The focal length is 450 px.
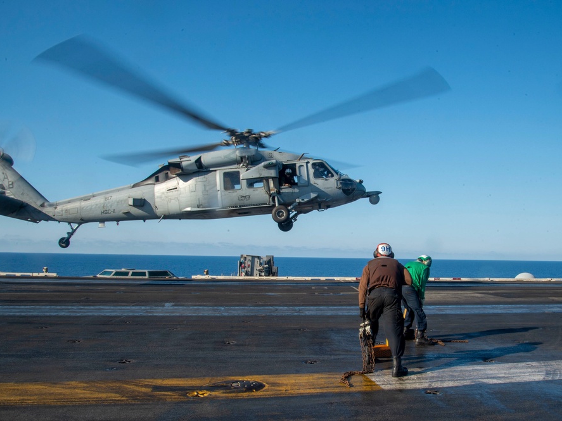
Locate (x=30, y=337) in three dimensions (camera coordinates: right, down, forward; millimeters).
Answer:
(-4512, 2289, 7953)

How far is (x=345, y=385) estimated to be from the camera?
18.2 feet

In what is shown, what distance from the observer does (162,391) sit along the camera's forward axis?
5248mm

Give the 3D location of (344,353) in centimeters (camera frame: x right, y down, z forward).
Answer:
(103, 233, 729)

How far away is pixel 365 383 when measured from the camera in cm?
565

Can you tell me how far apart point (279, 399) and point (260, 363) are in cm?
156

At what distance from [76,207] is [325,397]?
20767mm

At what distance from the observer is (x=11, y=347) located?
7209 millimetres

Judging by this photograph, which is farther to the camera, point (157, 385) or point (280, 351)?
point (280, 351)

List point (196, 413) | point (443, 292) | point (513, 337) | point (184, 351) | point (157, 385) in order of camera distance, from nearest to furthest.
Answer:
1. point (196, 413)
2. point (157, 385)
3. point (184, 351)
4. point (513, 337)
5. point (443, 292)

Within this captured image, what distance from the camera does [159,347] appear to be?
24.5 feet

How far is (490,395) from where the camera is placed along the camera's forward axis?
5.23 m

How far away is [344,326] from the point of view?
973cm

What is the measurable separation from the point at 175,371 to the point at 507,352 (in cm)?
543

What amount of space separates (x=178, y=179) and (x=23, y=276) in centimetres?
1083

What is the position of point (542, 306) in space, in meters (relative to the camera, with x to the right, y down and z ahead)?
(7.89, 2.90, 13.59)

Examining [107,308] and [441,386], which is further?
[107,308]

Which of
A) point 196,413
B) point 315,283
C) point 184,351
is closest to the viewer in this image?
point 196,413

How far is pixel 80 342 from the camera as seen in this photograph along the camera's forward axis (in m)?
7.70

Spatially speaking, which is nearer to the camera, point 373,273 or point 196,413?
point 196,413

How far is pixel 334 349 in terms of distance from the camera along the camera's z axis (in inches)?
299

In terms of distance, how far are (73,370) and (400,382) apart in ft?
14.3

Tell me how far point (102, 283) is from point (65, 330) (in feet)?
40.1
